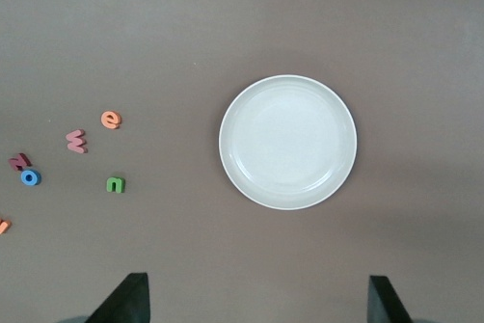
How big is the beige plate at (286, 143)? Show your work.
Actual size ~ 20.0 cm
Edges: (218, 142), (357, 142)
Size in pixels = 357 - 218 = 139 px
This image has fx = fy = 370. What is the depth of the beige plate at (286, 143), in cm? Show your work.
Depth = focal length * actual size / size in pixels = 370 * 20.0 / 139 = 53.2 cm
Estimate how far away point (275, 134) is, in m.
0.55
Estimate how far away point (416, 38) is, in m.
0.53
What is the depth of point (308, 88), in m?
0.53
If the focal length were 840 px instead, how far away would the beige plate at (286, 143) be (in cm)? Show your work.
Depth = focal length * actual size / size in pixels = 840 * 20.0 / 139 = 120.9 cm
